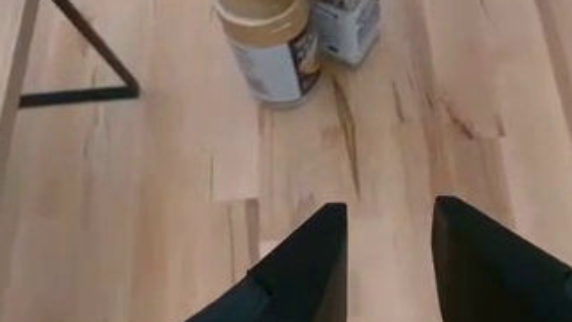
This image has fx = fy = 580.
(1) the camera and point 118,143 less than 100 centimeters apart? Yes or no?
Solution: yes
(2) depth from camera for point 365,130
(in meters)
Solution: 0.417 meters
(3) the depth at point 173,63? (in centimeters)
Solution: 46.6 centimeters
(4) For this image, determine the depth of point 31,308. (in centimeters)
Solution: 40.8 centimeters
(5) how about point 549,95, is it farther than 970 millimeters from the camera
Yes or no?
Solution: no
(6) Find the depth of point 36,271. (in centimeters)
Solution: 41.7 centimeters
